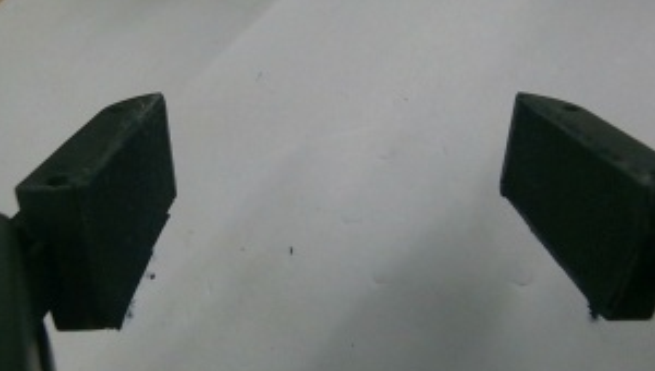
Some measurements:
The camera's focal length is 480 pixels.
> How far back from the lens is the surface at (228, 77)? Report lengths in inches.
Roughly 7.8 inches from the viewpoint.
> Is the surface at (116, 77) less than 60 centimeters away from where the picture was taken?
Yes.
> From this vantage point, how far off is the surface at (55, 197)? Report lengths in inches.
I'd say 2.7 inches.
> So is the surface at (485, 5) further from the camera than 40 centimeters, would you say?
No.
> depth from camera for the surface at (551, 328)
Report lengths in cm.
The camera is 11.5 centimeters from the surface at (551, 328).
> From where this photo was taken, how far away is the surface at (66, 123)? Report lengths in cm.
About 22.0 centimeters from the camera.
